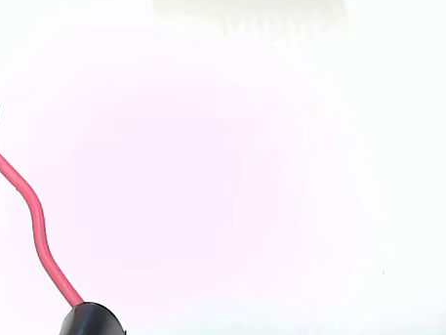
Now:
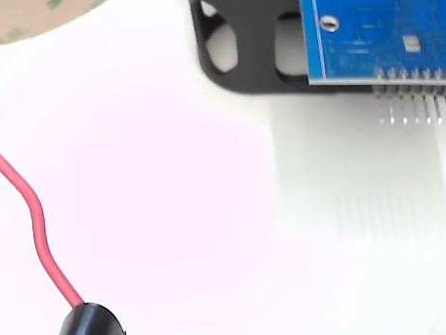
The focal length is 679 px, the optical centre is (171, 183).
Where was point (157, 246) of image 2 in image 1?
[10, 97]
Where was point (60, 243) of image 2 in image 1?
out of view
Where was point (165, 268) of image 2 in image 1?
[18, 119]
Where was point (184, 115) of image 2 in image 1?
out of view
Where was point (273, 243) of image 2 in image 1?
[137, 86]
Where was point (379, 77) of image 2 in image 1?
out of view
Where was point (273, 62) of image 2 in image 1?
out of view
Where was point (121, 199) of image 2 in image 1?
out of view
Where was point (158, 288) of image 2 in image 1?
[10, 141]
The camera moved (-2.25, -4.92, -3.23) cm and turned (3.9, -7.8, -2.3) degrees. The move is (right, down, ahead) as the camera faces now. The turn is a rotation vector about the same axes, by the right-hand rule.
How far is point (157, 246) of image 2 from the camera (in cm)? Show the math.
In image 1: (10, 97)
Lens distortion: too large to triangulate
Depth ≈ 32.0 cm
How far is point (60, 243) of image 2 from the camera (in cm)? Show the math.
In image 1: out of view, so can't triangulate
Depth ≈ 32.7 cm
